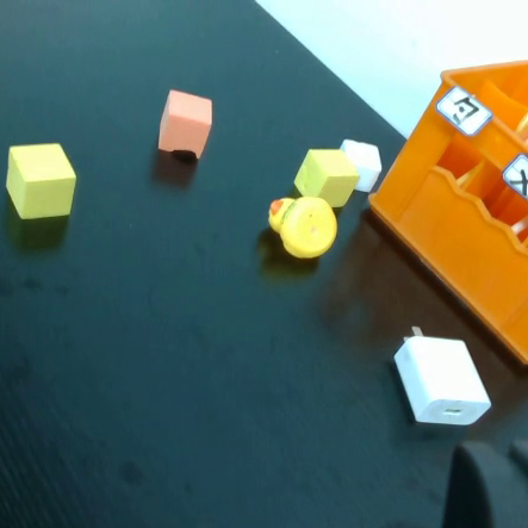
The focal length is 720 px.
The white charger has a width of 5.2 centimeters.
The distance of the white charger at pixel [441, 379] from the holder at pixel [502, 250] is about 13.0 centimeters.
